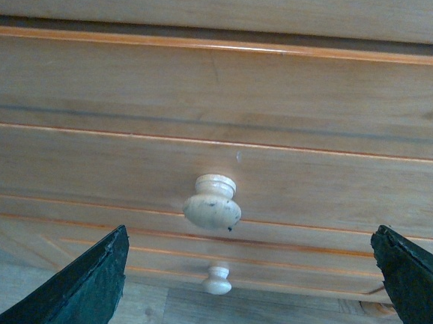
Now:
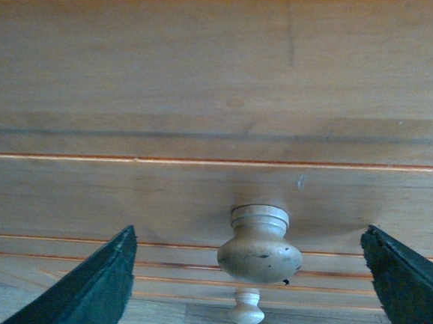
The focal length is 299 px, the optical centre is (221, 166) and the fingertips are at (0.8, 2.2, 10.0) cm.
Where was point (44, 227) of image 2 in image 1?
[58, 189]
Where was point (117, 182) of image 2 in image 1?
[117, 151]
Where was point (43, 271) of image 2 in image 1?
[45, 239]
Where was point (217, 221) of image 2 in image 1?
[186, 187]
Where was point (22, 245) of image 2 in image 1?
[35, 207]
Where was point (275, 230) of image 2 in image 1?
[223, 191]
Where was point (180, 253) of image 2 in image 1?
[161, 219]
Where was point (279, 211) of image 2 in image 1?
[228, 179]
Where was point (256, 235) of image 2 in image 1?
[209, 193]
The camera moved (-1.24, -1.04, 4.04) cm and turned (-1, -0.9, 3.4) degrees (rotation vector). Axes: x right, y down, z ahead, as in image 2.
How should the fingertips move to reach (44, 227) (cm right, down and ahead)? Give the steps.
Same point in image 1: (58, 189)
Lens distortion: small
With the camera's turn undone = (58, 189) rotated by (1, 0.9, -3.4) degrees = (66, 193)
Shift in y = 193 - 227 = -34 px
Pixels from centre = 193 - 166 = 27 px
Depth = (focal length · move down - pixels from centre · move ahead) / shift = (299 · (-1.04) - 27 · 4.04) / (-34) = (-310.96 - 109.08) / (-34) = -420.04 / (-34) = 12.4 cm
Right of the camera = (x - centre x) · depth / focal length = (44 - 221) · 12.4 / 299 = -7.3 cm
Down from the camera = (y - centre y) · depth / focal length = (227 - 166) · 12.4 / 299 = 2.5 cm
Offset = (right, down, depth) - fingertips = (-7.3, 2.5, 12.4) - (0.8, 2.2, 10.0) = (-8.1, 0.3, 2.4) cm
Is that point where the fingertips would close? no
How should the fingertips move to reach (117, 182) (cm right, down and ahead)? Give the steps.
Same point in image 1: (117, 151)
Lens distortion: small
With the camera's turn undone = (117, 151) rotated by (1, 0.9, -3.4) degrees = (121, 152)
Shift in y = 152 - 182 = -30 px
Pixels from centre = 152 - 166 = -14 px
Depth = (focal length · move down - pixels from centre · move ahead) / shift = (299 · (-1.04) - (-14) · 4.04) / (-30) = (-310.96 - (-56.56)) / (-30) = -254.4 / (-30) = 8.5 cm
Right of the camera = (x - centre x) · depth / focal length = (117 - 221) · 8.5 / 299 = -3.0 cm
Down from the camera = (y - centre y) · depth / focal length = (182 - 166) · 8.5 / 299 = 0.5 cm
Offset = (right, down, depth) - fingertips = (-3.0, 0.5, 8.5) - (0.8, 2.2, 10.0) = (-3.8, -1.7, -1.5) cm
Is that point where the fingertips would close? no
